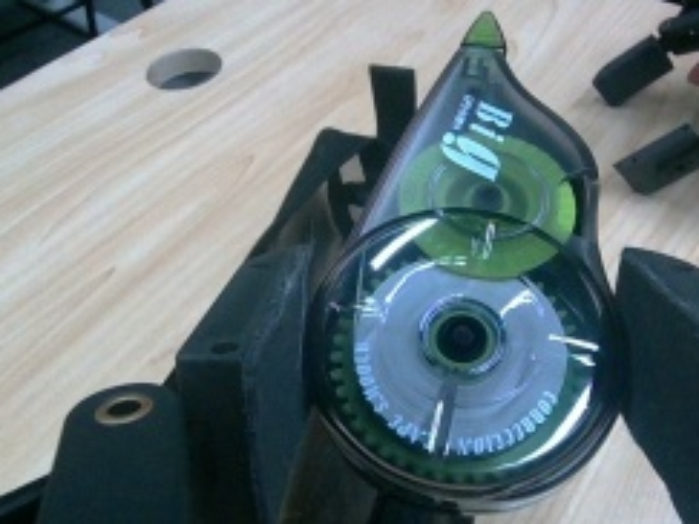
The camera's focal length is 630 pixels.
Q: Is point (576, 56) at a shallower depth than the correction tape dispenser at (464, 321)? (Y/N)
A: N.
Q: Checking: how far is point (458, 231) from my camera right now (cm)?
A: About 9.6 centimetres.
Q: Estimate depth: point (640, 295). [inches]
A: About 3.5 inches.
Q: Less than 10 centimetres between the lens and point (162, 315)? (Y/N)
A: N.
